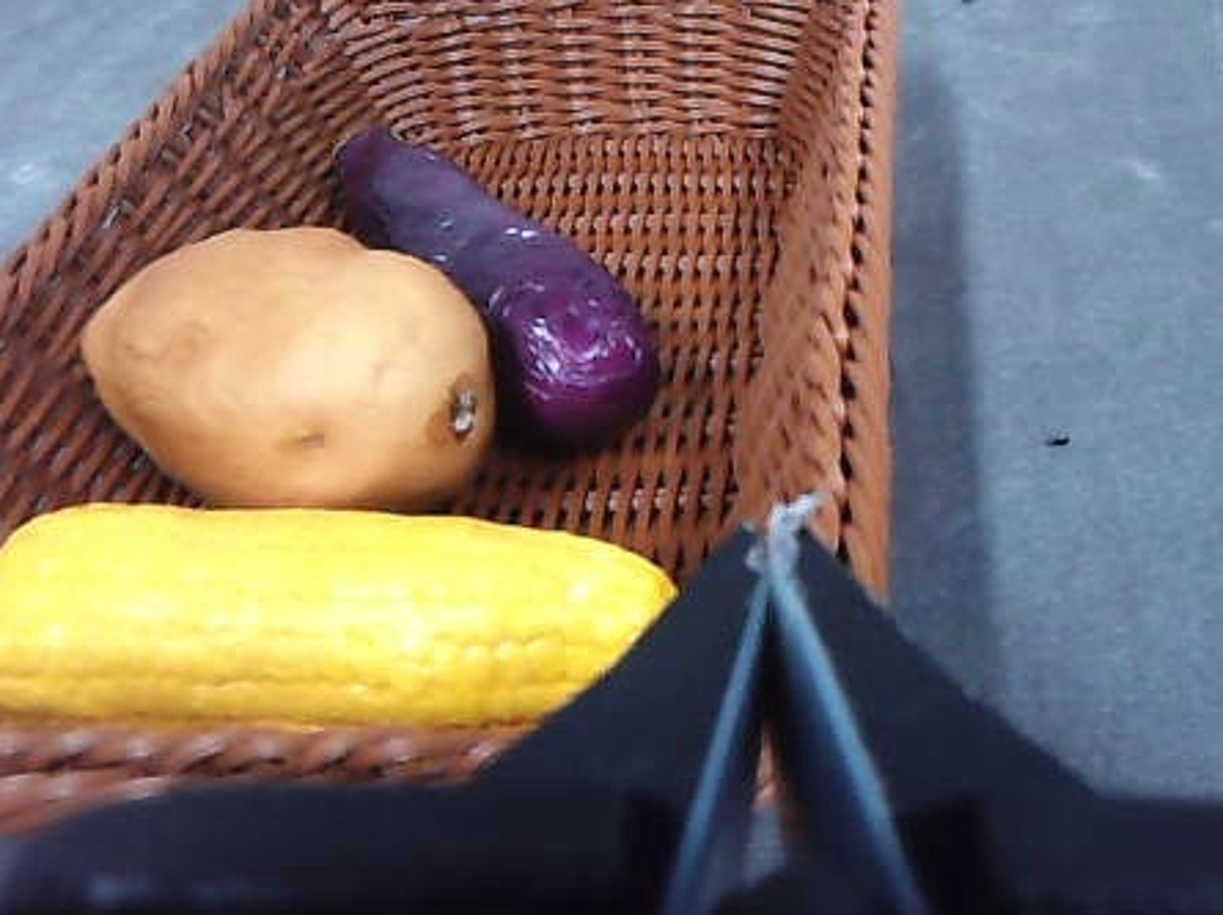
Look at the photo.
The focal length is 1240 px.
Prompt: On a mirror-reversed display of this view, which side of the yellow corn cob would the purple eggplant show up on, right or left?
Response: left

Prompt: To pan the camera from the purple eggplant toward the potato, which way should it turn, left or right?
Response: left

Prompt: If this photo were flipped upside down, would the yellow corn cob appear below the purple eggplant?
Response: no

